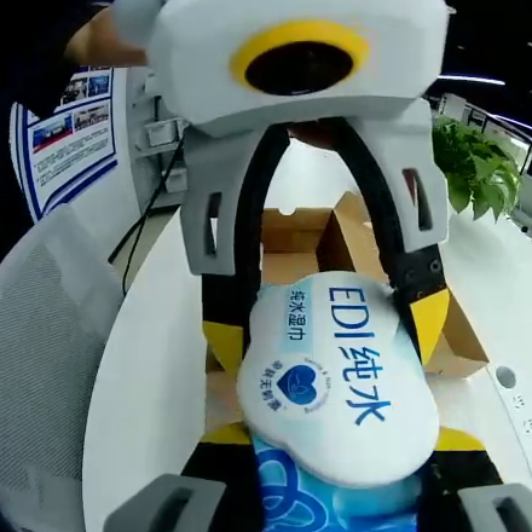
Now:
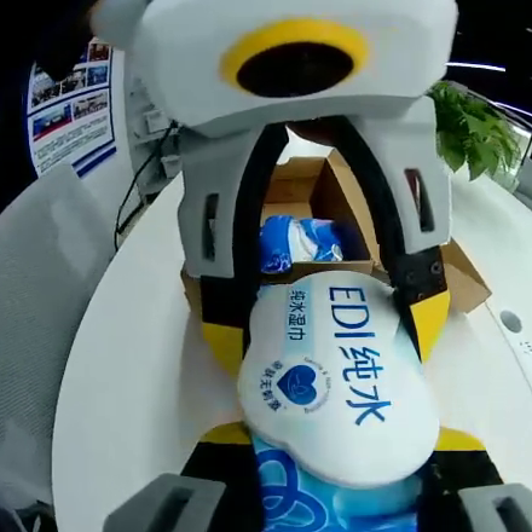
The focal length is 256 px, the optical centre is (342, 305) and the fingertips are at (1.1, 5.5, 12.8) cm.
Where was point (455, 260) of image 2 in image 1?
[455, 330]
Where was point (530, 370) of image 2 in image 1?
[520, 424]
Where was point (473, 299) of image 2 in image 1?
[472, 368]
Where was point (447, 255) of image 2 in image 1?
[448, 325]
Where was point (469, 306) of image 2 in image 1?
[469, 372]
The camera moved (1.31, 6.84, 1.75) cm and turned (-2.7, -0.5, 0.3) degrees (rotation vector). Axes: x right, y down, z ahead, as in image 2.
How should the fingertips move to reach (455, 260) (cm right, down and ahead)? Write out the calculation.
In image 1: (455, 330)
Lens distortion: too large to triangulate
Depth: about 31.2 cm
Right of the camera: about 15.0 cm
Down from the camera: about -6.0 cm
Offset = (right, down, depth) - fingertips = (15.0, -6.0, 31.2) - (1.1, 5.5, 12.8) = (13.9, -11.5, 18.4) cm
Between the fingers? no
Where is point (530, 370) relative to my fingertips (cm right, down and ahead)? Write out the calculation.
In image 1: (520, 424)
Lens distortion: too large to triangulate
Depth: about 25.3 cm
Right of the camera: about 24.0 cm
Down from the camera: about 8.3 cm
Offset = (right, down, depth) - fingertips = (24.0, 8.3, 25.3) - (1.1, 5.5, 12.8) = (22.9, 2.8, 12.5) cm
Between the fingers? no
